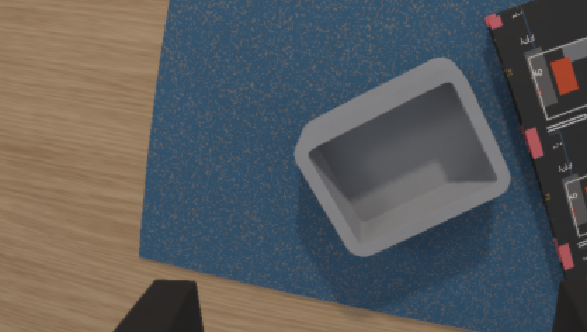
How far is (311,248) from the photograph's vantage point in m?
0.365

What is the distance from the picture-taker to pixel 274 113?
0.340m

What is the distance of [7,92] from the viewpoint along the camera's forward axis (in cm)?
35.9

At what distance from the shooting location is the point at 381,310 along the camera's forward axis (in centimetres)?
37.4

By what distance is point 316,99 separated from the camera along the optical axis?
334 mm

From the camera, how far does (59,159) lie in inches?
14.55

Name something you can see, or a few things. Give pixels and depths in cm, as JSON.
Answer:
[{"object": "tray", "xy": [402, 158], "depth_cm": 33.6}]

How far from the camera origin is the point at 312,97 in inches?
13.15
